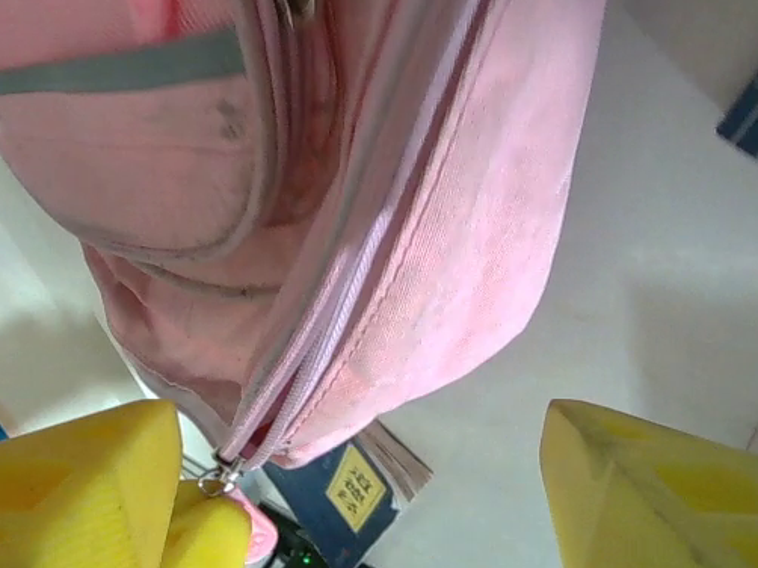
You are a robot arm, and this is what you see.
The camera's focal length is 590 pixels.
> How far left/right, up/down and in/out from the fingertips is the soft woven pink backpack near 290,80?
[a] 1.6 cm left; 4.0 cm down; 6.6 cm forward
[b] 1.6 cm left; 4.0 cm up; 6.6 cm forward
[b] 1.6 cm left; 4.0 cm up; 6.6 cm forward
